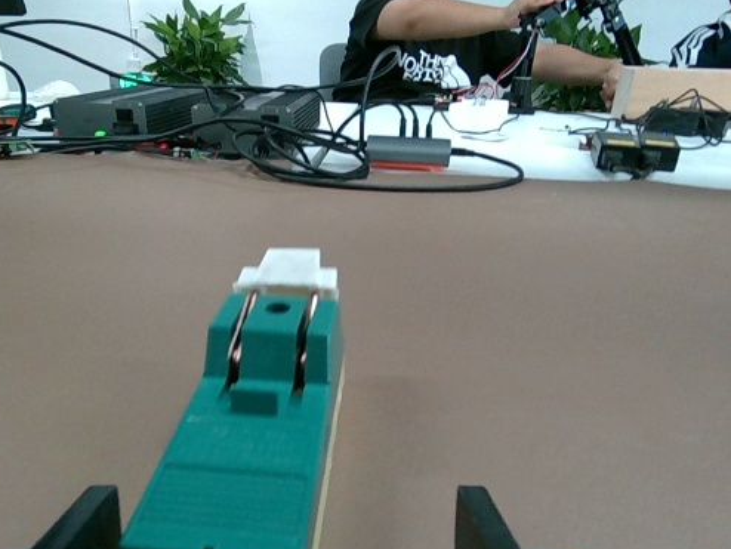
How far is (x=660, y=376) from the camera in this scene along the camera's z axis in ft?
0.856

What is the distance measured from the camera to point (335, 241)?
407 mm

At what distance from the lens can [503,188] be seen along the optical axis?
1.853 feet

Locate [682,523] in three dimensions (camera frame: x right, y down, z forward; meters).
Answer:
(0.100, 0.078, 0.180)

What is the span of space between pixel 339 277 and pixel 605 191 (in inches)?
13.36

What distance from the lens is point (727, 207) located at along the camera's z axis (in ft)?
1.746

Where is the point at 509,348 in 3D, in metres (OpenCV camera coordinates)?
(0.069, 0.036, 0.278)

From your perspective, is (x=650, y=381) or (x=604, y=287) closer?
(x=650, y=381)

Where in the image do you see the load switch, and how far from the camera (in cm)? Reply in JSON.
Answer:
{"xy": [252, 450], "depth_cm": 15.6}

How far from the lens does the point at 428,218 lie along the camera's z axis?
0.468 m

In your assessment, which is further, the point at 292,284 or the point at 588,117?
the point at 588,117

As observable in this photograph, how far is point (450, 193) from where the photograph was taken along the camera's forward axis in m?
0.546

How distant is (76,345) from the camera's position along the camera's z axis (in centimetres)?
26.2

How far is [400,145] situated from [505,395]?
453mm

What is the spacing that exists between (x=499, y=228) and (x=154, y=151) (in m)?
0.403

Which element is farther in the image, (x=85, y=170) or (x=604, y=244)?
(x=85, y=170)

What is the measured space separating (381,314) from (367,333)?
0.023m

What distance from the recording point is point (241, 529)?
13.1 cm
